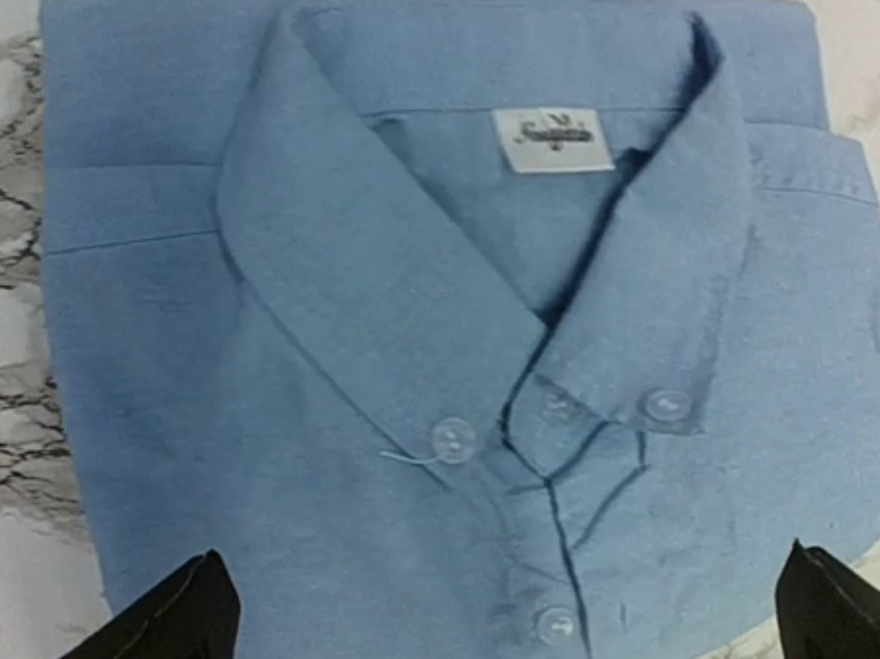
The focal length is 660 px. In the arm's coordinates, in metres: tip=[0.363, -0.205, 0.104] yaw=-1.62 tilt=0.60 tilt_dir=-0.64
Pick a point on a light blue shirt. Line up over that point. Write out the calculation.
Light blue shirt: at (503, 431)
Where the gripper would land: (411, 489)
Offset right in the picture ~ 0.026 m
Offset up in the picture ~ 0.012 m
Picture right, in the arm's axes = (cos(yaw), sin(yaw)) = (cos(-1.62), sin(-1.62)) = (-0.049, -0.999)
Picture up, in the arm's axes = (-sin(yaw), cos(yaw)) = (0.999, -0.049)
Move = offset right * picture right + offset up * picture up = 0.026 * (-0.049, -0.999) + 0.012 * (0.999, -0.049) = (0.011, -0.027) m
New position = tip + move = (0.363, -0.205) + (0.011, -0.027) = (0.374, -0.232) m
Distance to move = sqrt(0.011**2 + (-0.027)**2) = 0.029 m
Lined up to begin with (within 0.02 m)? 0.029 >= 0.02, so no
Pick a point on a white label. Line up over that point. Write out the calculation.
White label: at (542, 137)
Where the gripper would land: (411, 489)
Offset right in the picture ~ 0.037 m
Offset up in the picture ~ 0.089 m
Picture right, in the arm's axes = (cos(yaw), sin(yaw)) = (cos(-1.62), sin(-1.62)) = (-0.049, -0.999)
Picture up, in the arm's axes = (-sin(yaw), cos(yaw)) = (0.999, -0.049)
Move = offset right * picture right + offset up * picture up = 0.037 * (-0.049, -0.999) + 0.089 * (0.999, -0.049) = (0.087, -0.041) m
New position = tip + move = (0.363, -0.205) + (0.087, -0.041) = (0.450, -0.246) m
Distance to move = sqrt(0.087**2 + (-0.041)**2) = 0.096 m
Lined up to begin with (within 0.02 m)? 0.096 >= 0.02, so no
